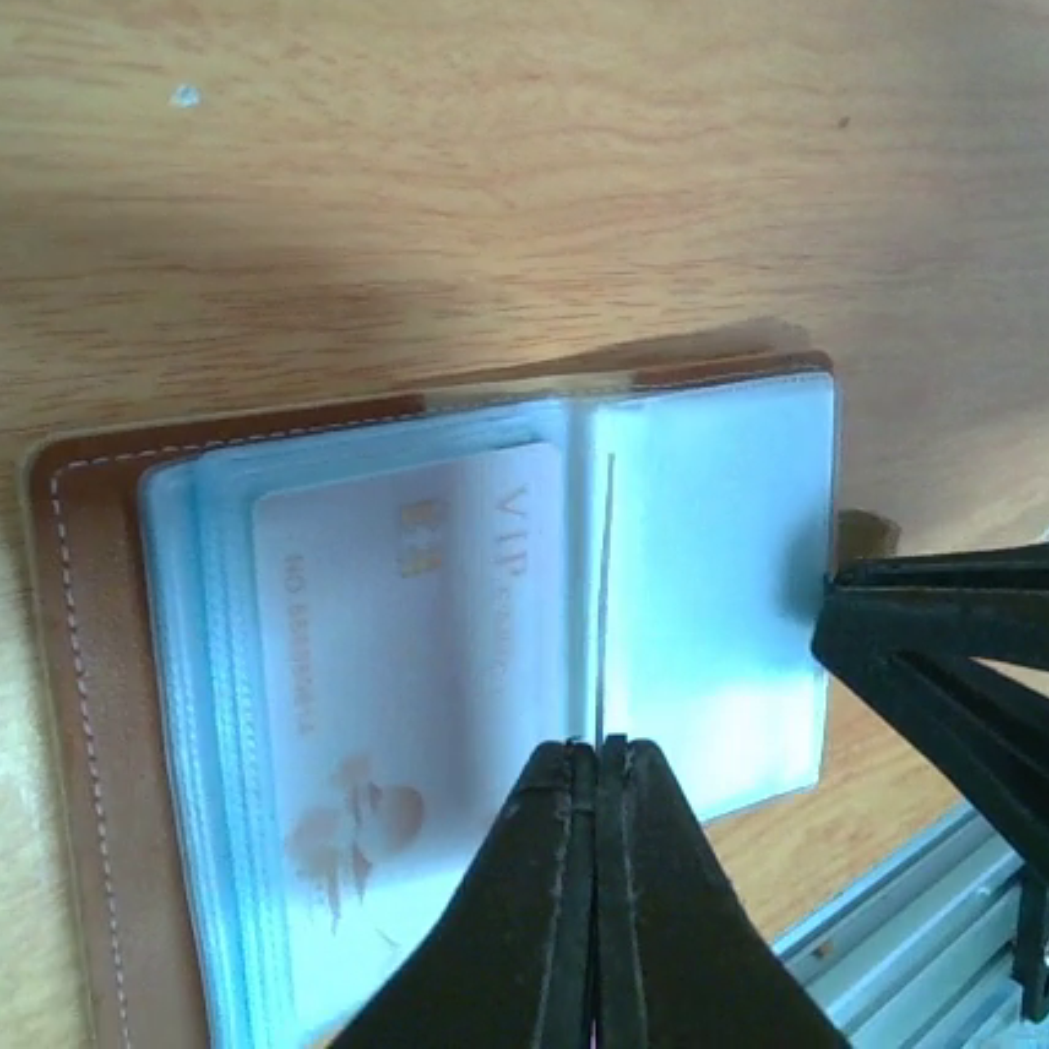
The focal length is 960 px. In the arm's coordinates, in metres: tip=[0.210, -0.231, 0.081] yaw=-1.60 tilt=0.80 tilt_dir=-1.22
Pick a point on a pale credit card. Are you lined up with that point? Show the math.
Pale credit card: at (410, 584)
Where the gripper would land, going straight down: (319, 633)
Offset right in the image ≈ 0.015 m
Offset up in the image ≈ 0.004 m
Image right, in the arm's axes = (cos(yaw), sin(yaw)) = (cos(-1.60), sin(-1.60)) = (-0.029, -1.000)
Image up, in the arm's axes = (-sin(yaw), cos(yaw)) = (1.000, -0.029)
Move = offset right × image right + offset up × image up = 0.015 × (-0.029, -1.000) + 0.004 × (1.000, -0.029) = (0.004, -0.015) m
Goal = tip + move = (0.210, -0.231) + (0.004, -0.015) = (0.214, -0.246) m
Distance to move = √(0.004² + (-0.015)²) = 0.016 m
Lined up (within 0.02 m)? 0.016 < 0.02, so yes
